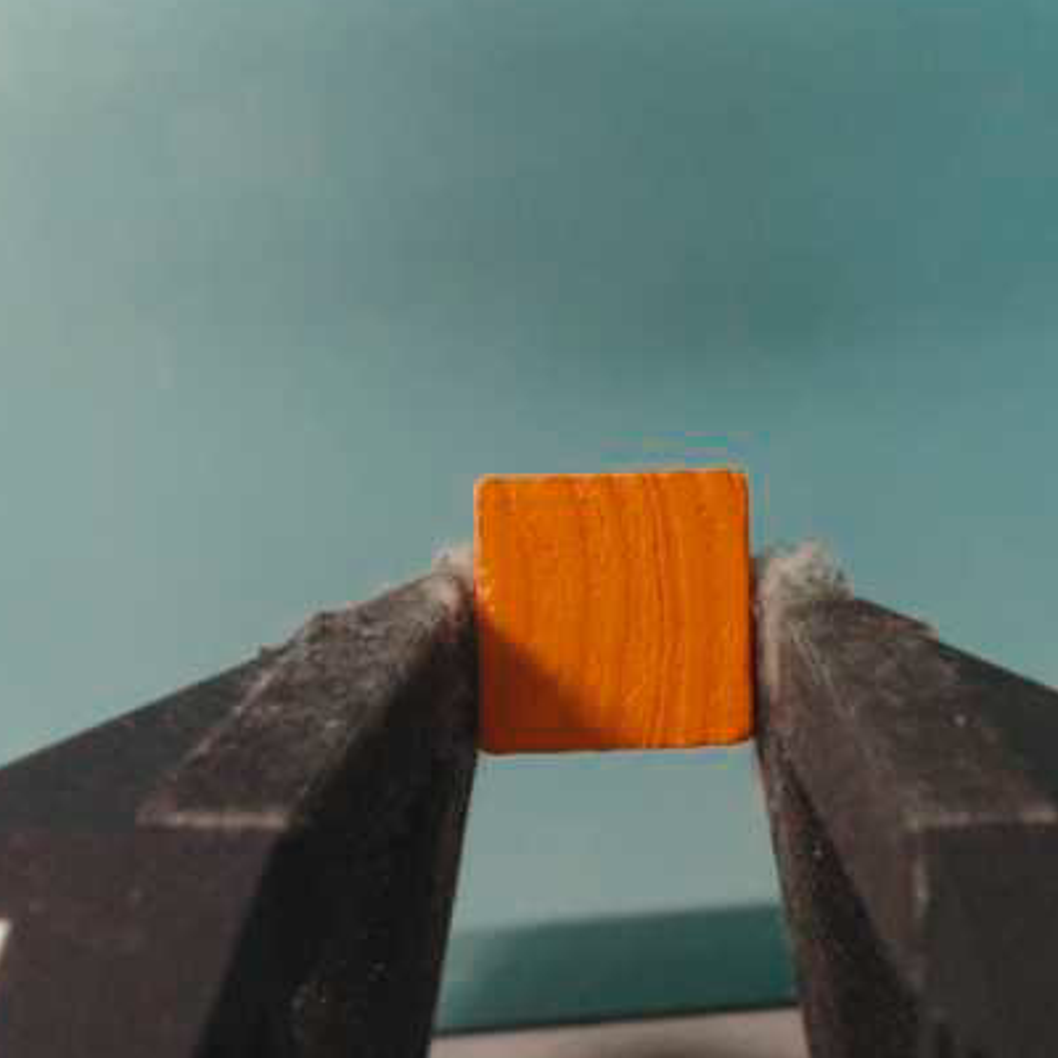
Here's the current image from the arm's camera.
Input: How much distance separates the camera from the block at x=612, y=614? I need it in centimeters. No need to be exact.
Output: 15
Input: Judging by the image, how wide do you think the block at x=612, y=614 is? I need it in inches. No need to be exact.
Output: 1
